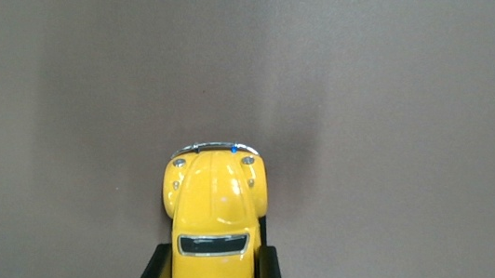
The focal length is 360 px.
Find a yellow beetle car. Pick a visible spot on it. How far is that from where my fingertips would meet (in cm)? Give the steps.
Where the fingertips would meet: at (218, 266), depth: about 16.4 cm
Yellow beetle car: at (216, 179), depth: about 15.3 cm
Forward = object depth - fingertip depth = 15.3 - 16.4 = -1.1 cm
Right of the fingertips: about 0.0 cm
Down from the fingertips: about -4.1 cm
Total distance = sqrt(forward^2 + right^2 + down^2) = sqrt((-1.1)^2 + 0.0^2 + (-4.1)^2) = 4.2 cm
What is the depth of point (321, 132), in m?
0.175
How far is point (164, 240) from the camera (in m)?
0.175
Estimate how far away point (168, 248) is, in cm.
15.1
